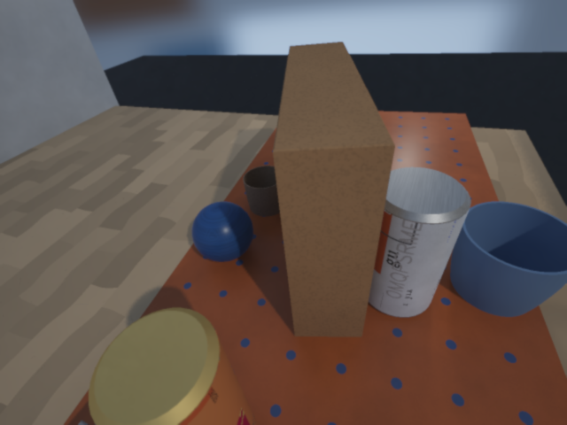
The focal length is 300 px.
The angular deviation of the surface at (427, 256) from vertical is 0°.
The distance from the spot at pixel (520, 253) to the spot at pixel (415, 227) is 170mm.
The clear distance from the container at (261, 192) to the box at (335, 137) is 15mm.
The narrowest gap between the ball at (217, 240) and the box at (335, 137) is 47mm.
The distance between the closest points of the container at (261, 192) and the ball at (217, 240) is 35mm.
